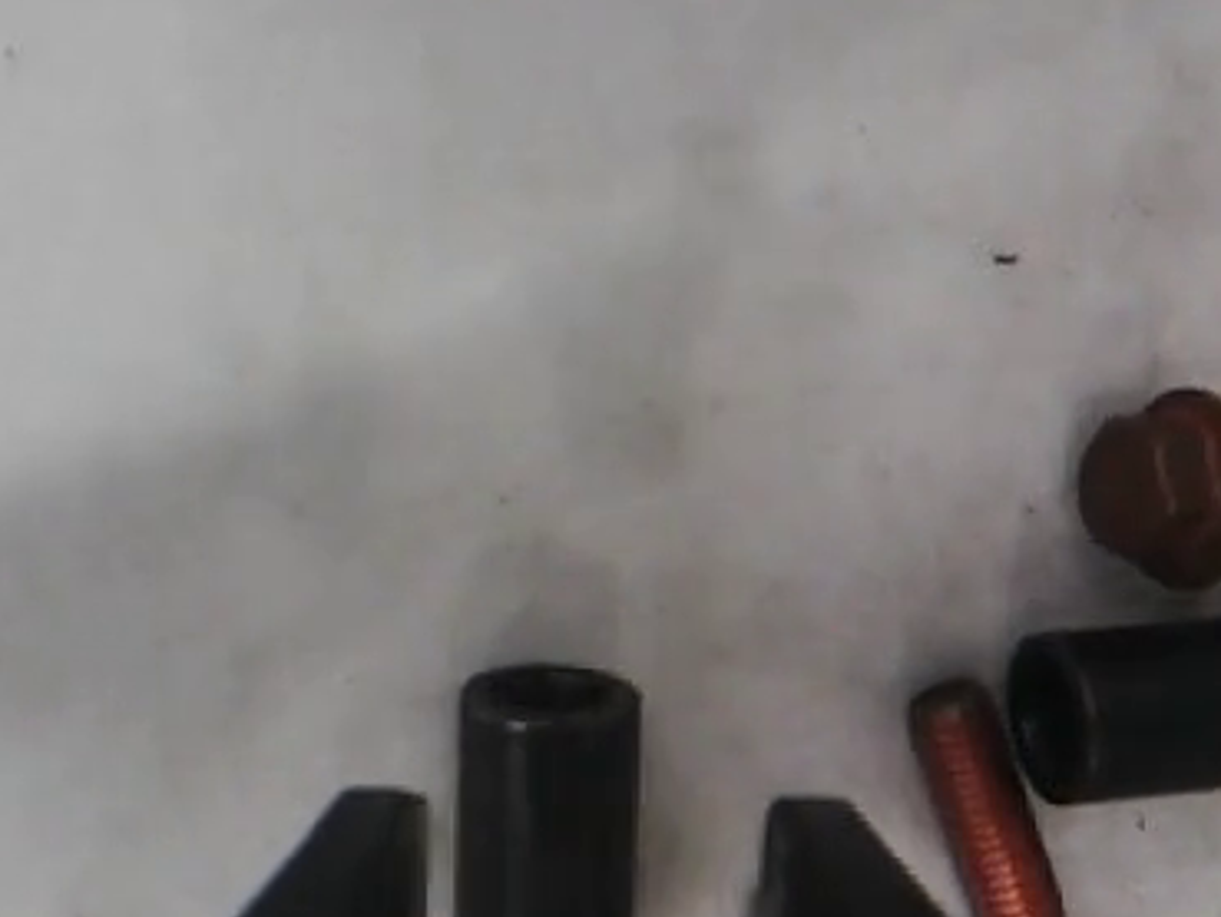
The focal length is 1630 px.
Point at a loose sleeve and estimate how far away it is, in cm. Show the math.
Location: (547, 862)
Edges: (453, 861), (638, 867)
Size in the image = √((638 - 453)² + (867 - 861)²) = 185 px
Actual size ≈ 1.8 cm
Distance from the camera = focal length · actual size / size in the image = 1630 · 1.8 / 185 = 15.9 cm
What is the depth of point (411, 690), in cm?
16.0
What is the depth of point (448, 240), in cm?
15.4
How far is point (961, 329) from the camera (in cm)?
16.7
